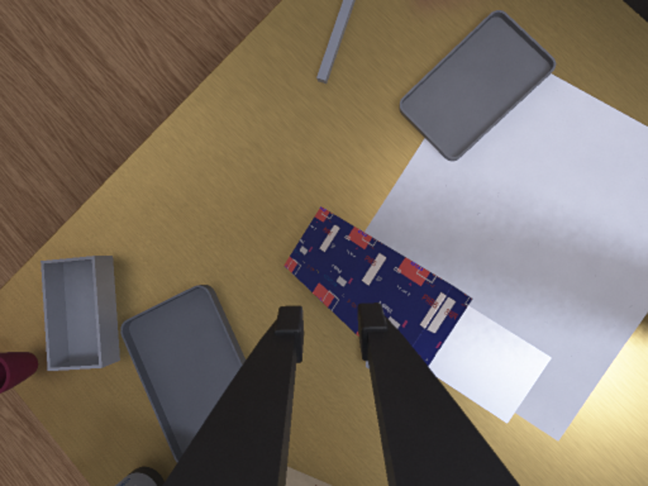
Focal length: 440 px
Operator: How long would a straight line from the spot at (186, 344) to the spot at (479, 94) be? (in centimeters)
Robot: approximately 42.6 centimeters
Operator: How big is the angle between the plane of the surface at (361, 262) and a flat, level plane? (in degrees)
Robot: approximately 46°
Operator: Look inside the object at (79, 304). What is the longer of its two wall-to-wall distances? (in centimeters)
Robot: approximately 11.7 centimeters
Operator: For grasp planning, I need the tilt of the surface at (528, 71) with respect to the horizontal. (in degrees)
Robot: approximately 0°
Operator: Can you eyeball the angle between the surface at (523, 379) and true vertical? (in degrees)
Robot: approximately 90°
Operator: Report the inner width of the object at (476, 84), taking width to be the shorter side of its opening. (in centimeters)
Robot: approximately 8.4 centimeters
